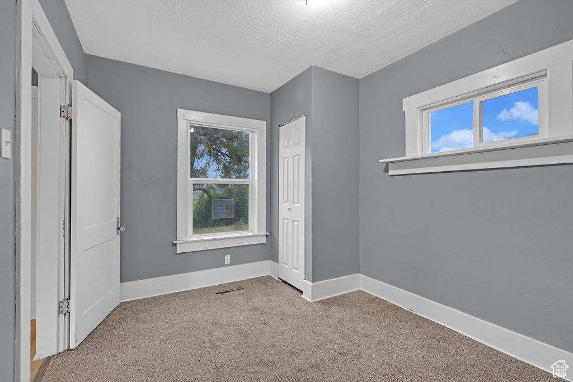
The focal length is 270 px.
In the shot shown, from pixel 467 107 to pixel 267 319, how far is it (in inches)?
104

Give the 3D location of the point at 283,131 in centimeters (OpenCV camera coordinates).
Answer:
(-4, -79, 352)

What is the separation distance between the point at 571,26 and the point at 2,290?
11.0ft

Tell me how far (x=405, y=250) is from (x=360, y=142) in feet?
4.48

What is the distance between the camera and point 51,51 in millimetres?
1682

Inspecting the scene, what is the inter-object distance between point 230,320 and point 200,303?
1.78 feet

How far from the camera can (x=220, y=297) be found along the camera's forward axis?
2.97 metres

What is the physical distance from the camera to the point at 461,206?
2285mm

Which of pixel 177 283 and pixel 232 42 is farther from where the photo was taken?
pixel 177 283

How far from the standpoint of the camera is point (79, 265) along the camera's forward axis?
206 cm

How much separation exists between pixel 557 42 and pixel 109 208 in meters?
3.77

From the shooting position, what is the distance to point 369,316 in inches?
101

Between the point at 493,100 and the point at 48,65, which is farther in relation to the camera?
the point at 493,100

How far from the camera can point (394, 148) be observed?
9.46 feet

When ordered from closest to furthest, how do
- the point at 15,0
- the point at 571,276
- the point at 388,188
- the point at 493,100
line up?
1. the point at 15,0
2. the point at 571,276
3. the point at 493,100
4. the point at 388,188

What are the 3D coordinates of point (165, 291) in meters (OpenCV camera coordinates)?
(-1.40, 1.17, 3.10)

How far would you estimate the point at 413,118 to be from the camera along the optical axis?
267cm

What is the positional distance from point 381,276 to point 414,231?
0.69 m

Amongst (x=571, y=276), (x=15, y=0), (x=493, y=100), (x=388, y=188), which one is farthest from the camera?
(x=388, y=188)

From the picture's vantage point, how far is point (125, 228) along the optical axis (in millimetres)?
2904

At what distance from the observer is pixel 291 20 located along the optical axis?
220 cm

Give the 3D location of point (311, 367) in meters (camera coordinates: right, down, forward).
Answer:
(0.17, 1.20, 1.81)

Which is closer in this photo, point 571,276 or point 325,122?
point 571,276
